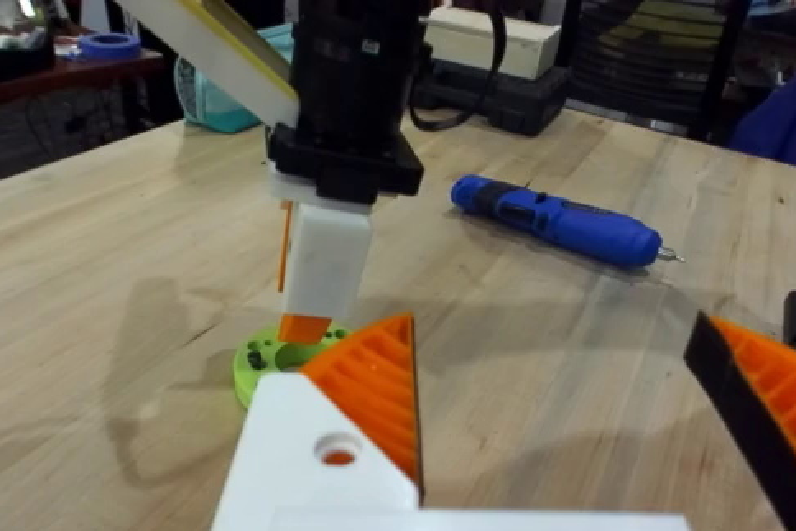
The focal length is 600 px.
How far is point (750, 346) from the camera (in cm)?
14.8
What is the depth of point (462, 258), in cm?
55.4
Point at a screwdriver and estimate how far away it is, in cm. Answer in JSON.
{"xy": [561, 221], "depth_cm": 57.3}
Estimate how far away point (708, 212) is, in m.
0.690
